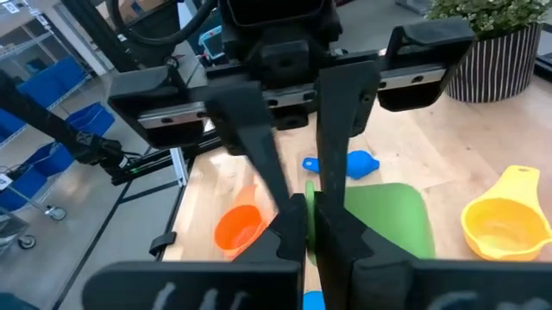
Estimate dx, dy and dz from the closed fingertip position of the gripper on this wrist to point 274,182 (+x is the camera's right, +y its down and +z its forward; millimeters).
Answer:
(-12, -7, 13)

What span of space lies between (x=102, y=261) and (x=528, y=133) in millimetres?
2393

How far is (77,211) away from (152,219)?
1.12 metres

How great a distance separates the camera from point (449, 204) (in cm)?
36.7

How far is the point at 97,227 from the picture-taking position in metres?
2.30

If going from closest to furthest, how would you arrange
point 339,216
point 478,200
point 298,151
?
point 339,216 → point 478,200 → point 298,151

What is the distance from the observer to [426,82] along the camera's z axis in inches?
6.19

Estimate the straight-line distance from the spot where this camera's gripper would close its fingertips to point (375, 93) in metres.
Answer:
0.07

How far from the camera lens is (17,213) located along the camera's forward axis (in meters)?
2.60

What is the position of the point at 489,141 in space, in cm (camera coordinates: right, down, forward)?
(31.7, -2.2, 41.1)

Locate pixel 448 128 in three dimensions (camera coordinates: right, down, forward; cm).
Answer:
(28.7, -4.6, 46.1)

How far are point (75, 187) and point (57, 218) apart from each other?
0.57 m

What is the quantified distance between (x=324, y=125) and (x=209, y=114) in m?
0.06

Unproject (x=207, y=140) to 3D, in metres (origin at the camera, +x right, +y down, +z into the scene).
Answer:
(-0.187, -0.042, 0.745)

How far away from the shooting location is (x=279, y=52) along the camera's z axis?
137mm

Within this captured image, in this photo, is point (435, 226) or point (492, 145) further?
point (492, 145)

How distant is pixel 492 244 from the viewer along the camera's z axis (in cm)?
30.8

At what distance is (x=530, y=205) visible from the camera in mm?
289

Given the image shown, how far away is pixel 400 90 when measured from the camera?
17.6 cm

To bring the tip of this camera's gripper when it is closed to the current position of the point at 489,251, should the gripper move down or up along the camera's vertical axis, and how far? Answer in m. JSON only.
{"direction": "down", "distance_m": 0.076}

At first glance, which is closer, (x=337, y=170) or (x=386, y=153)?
(x=337, y=170)

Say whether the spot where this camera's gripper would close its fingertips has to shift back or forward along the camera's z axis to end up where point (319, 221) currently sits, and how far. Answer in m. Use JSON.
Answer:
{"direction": "back", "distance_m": 0.026}

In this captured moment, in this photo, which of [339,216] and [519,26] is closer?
[339,216]

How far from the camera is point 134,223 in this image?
2.17 meters

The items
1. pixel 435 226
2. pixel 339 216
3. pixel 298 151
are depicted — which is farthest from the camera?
pixel 298 151

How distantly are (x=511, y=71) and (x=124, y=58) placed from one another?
697 mm

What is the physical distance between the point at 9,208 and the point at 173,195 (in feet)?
5.22
